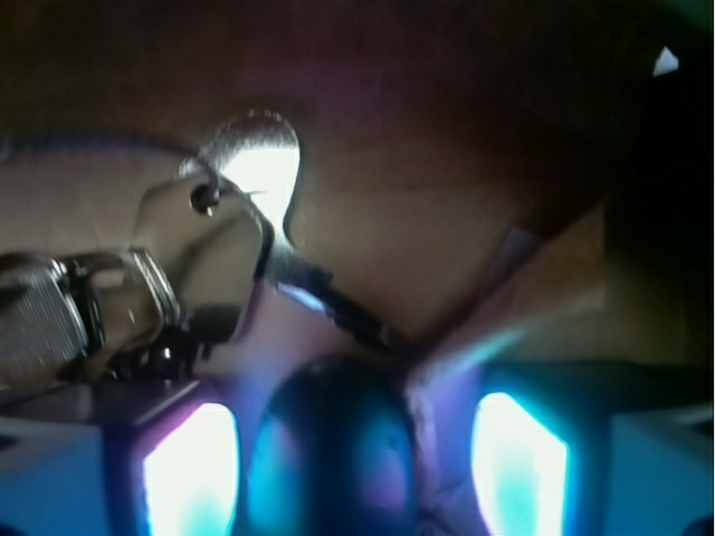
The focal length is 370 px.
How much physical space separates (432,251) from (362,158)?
0.064ft

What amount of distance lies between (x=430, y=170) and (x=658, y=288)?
0.155 ft

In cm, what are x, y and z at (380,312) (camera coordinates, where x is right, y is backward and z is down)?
(0.7, -6.3, 0.7)

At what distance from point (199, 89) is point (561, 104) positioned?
0.060m

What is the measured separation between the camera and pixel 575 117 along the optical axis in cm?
5.9

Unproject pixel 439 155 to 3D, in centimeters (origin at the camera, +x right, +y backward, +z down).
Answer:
(1.7, -6.0, -1.9)

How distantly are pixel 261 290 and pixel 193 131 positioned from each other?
28mm

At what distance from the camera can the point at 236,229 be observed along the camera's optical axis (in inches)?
2.39

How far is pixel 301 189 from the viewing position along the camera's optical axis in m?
0.061

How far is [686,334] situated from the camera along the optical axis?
0.063m

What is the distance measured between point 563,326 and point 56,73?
0.319 feet

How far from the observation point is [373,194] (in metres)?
0.061

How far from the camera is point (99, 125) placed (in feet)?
0.191

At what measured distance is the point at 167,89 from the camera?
0.058m

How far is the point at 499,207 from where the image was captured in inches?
2.42

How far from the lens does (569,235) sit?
0.062 m

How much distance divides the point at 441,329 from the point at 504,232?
0.77 inches

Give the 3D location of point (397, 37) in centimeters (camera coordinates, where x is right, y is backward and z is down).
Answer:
(0.9, -5.8, -3.8)
